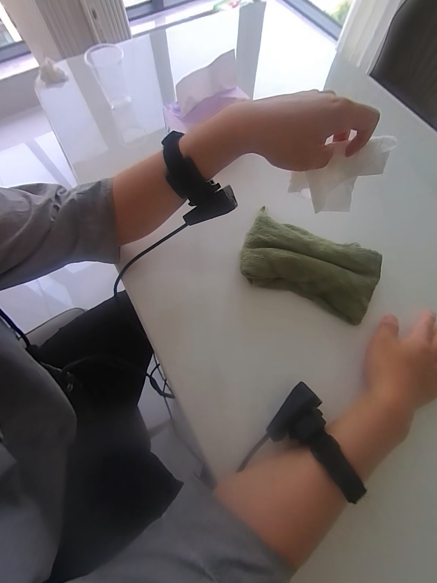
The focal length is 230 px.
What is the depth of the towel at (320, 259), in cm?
34.2
